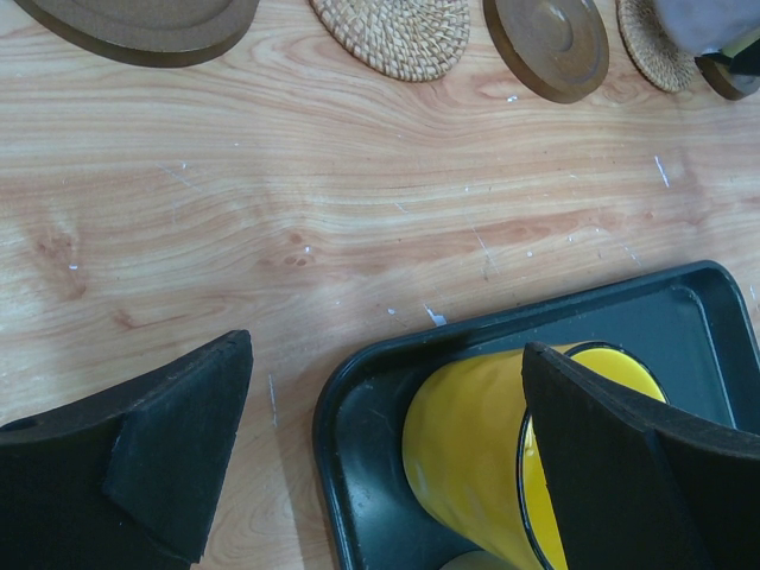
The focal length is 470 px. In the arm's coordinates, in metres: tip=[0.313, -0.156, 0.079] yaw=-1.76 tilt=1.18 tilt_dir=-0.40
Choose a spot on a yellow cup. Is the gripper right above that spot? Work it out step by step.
Yellow cup: pixel (473, 469)
Spot straight below the gripper: (316, 363)
Offset right in the image ≈ 0.041 m
Offset up in the image ≈ -0.040 m
Image right, in the arm's axes = (cos(yaw), sin(yaw)) = (cos(-1.76), sin(-1.76)) = (-0.188, -0.982)
Image up, in the arm's axes = (-sin(yaw), cos(yaw)) = (0.982, -0.188)
Move = offset right × image right + offset up × image up = 0.041 × (-0.188, -0.982) + (-0.040) × (0.982, -0.188) = (-0.047, -0.033) m
Target = tip + move = (0.313, -0.156) + (-0.047, -0.033) = (0.266, -0.189) m
Length of the move = √((-0.047)² + (-0.033)²) = 0.057 m
Lined up (within 0.02 m)? 0.057 ≥ 0.02, so no
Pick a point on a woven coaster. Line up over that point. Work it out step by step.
Woven coaster: pixel (412, 40)
Spot straight below the gripper: (316, 363)
Offset right in the image ≈ 0.039 m
Offset up in the image ≈ 0.183 m
Image right, in the arm's axes = (cos(yaw), sin(yaw)) = (cos(-1.76), sin(-1.76)) = (-0.188, -0.982)
Image up, in the arm's axes = (-sin(yaw), cos(yaw)) = (0.982, -0.188)
Move = offset right × image right + offset up × image up = 0.039 × (-0.188, -0.982) + 0.183 × (0.982, -0.188) = (0.172, -0.073) m
Target = tip + move = (0.313, -0.156) + (0.172, -0.073) = (0.485, -0.229) m
Length of the move = √(0.172² + (-0.073)²) = 0.187 m
Lined up before the move (within 0.02 m)? 0.187 ≥ 0.02, so no
